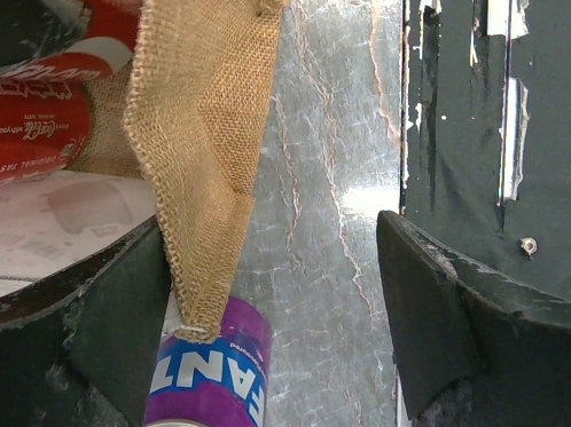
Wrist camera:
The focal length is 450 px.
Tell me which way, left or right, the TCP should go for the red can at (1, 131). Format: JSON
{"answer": "left"}
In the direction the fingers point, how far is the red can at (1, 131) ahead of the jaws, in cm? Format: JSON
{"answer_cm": 4.9}
